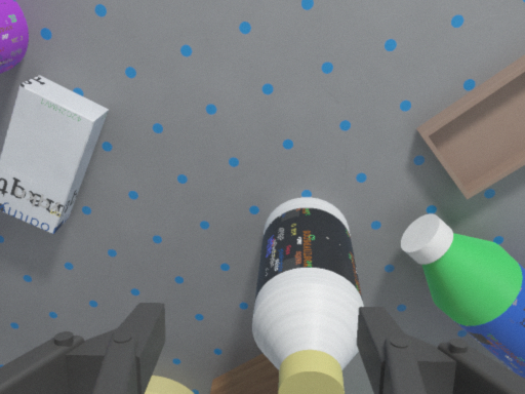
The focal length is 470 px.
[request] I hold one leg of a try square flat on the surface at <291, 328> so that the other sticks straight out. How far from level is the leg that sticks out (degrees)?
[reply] 32
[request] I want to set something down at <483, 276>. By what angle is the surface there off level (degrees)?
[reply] 38
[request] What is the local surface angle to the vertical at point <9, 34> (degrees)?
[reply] 1
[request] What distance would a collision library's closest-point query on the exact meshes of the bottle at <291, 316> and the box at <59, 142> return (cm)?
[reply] 12.7
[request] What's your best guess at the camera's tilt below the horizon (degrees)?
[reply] 63
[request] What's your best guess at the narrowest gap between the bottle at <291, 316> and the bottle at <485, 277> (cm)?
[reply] 3.1
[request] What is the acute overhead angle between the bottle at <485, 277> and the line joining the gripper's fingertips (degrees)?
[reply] 41
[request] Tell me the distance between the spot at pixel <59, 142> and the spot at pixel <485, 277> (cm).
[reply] 27.2
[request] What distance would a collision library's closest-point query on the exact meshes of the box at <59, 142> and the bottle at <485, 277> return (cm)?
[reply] 20.7
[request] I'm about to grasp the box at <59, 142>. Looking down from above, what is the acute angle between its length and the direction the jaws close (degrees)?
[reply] 64
